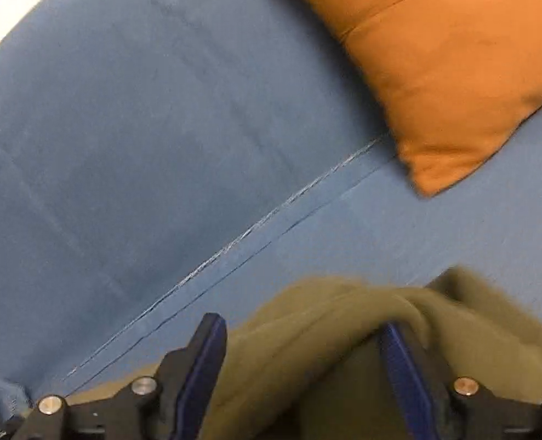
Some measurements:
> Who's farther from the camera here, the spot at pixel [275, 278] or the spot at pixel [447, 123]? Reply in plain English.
Farther: the spot at pixel [275, 278]
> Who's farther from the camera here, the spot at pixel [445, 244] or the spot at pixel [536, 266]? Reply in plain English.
Farther: the spot at pixel [445, 244]
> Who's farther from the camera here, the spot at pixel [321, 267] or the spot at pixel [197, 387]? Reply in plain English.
Farther: the spot at pixel [321, 267]
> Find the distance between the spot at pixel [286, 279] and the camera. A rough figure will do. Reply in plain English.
It's roughly 37 cm from the lens.
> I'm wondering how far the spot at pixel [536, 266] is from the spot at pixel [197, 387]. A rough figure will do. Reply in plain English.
About 29 cm, straight-line.
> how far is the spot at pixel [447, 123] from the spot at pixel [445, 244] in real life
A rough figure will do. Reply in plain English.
About 12 cm, straight-line.
